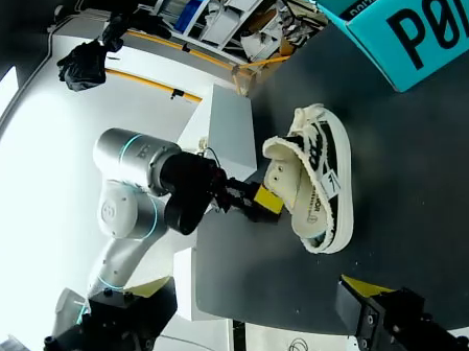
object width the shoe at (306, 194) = 13 cm.
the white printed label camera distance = 29 cm.
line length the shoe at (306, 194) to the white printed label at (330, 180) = 5 cm.
